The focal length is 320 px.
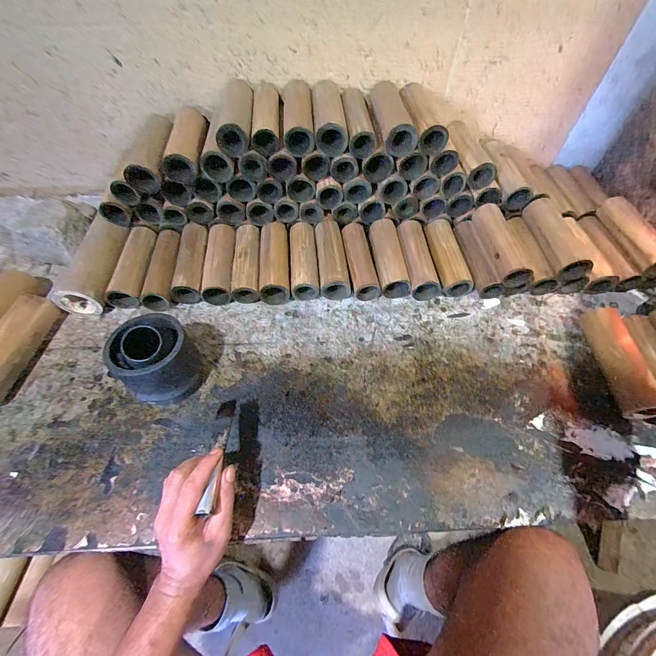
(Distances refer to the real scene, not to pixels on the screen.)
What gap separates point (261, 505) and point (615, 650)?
0.49 meters

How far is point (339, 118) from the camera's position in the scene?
569mm

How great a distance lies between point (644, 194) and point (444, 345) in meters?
0.54

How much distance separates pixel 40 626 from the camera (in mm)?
358

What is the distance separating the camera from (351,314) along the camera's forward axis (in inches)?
23.61

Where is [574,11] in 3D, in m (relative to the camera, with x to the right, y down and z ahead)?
(0.430, -0.552, 0.552)

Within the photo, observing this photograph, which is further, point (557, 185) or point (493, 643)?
point (557, 185)

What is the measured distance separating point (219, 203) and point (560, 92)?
0.73 metres

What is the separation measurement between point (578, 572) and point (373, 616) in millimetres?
608

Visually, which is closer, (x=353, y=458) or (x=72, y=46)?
(x=353, y=458)

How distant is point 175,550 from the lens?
0.32m

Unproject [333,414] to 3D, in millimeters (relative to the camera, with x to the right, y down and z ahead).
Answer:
(9, 132, 484)

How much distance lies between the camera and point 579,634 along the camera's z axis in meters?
0.31

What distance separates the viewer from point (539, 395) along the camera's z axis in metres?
0.51

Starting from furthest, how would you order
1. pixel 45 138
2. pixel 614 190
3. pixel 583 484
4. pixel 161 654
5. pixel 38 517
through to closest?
pixel 614 190
pixel 45 138
pixel 583 484
pixel 38 517
pixel 161 654

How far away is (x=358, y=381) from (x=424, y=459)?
14.9 centimetres

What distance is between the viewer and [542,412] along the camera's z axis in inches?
19.51

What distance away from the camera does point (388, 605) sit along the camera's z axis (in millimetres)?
619

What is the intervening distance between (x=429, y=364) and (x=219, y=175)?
51.0cm

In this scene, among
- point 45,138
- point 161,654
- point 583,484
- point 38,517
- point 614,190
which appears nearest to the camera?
point 161,654

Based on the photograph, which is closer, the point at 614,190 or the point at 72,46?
the point at 72,46

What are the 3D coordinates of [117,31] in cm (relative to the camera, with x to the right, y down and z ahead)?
(-37.1, -52.2, 55.8)

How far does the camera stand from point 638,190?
65.8 centimetres
